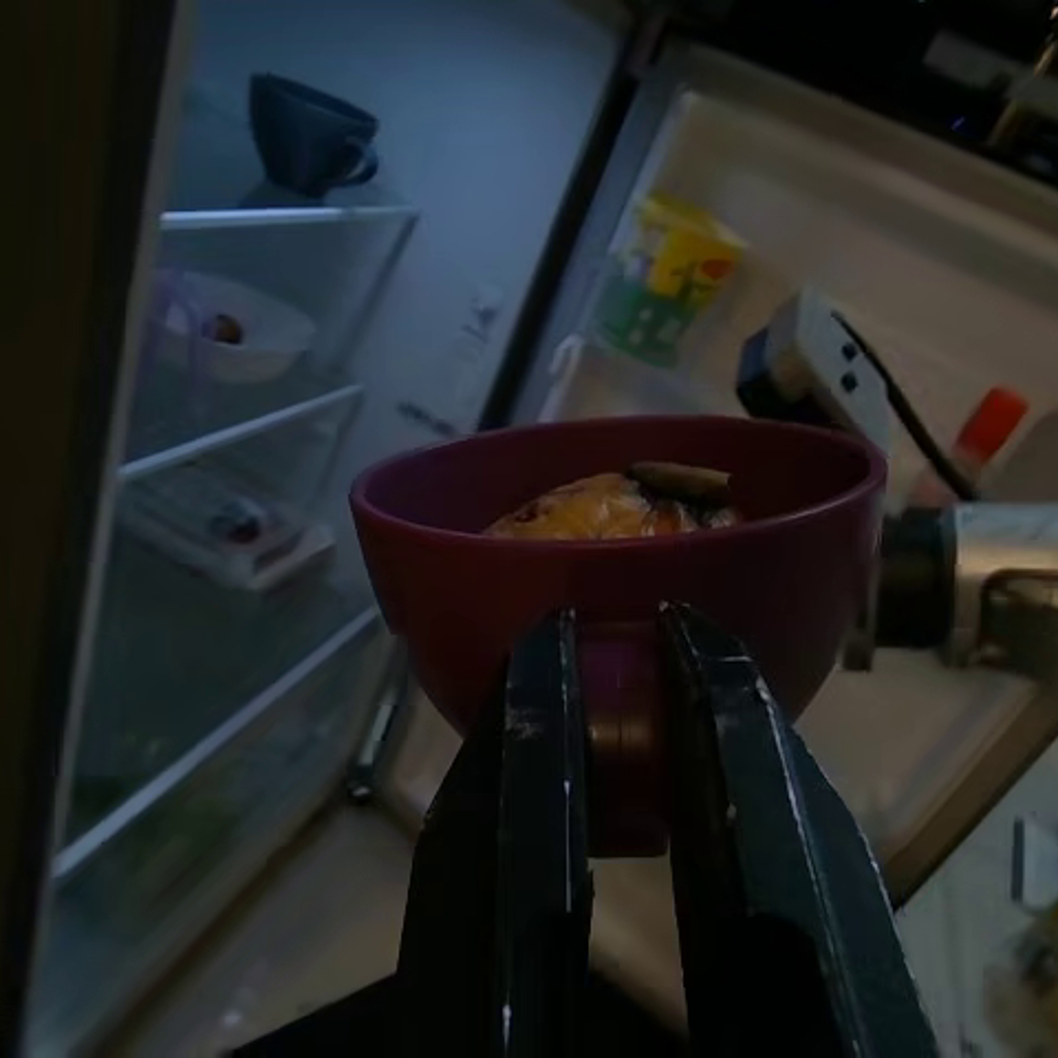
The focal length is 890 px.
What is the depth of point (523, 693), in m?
0.09
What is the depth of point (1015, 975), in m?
1.09
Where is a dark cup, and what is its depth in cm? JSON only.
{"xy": [311, 133], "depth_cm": 60.1}
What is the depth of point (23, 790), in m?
0.41
